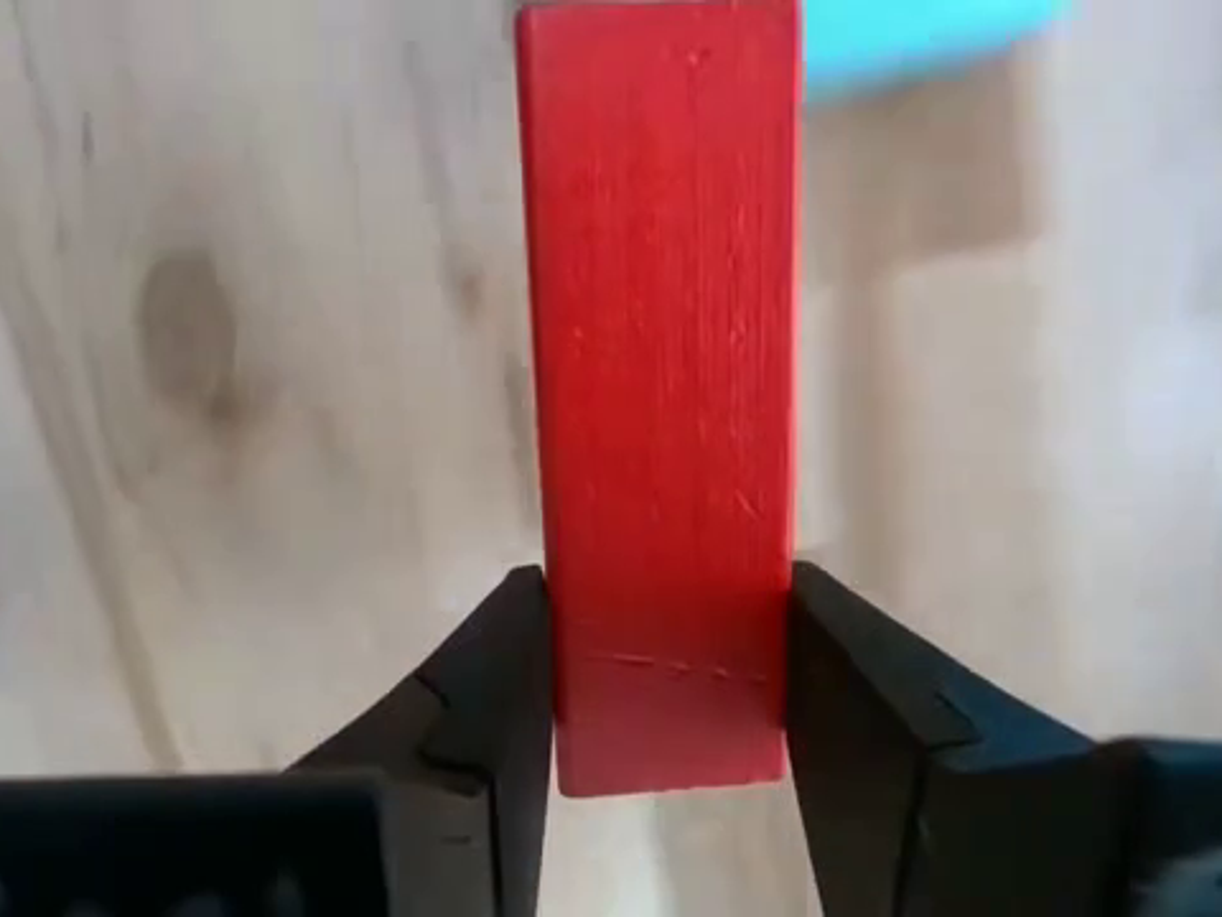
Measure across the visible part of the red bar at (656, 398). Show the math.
True span ≈ 2.6 cm
Opposite edges: (538, 398), (795, 398)
Apparent span = 795 − 538 = 257 px
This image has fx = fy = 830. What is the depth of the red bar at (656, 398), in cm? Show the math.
Depth = focal length × true span ÷ apparent span = 830 × 2.6 ÷ 257 = 8.4 cm
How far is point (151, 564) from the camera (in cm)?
15.3
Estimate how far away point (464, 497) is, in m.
0.15
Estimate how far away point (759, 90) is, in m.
0.08
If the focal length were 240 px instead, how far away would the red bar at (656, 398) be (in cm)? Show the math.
Depth = focal length × true span ÷ apparent span = 240 × 2.6 ÷ 257 = 2.4 cm
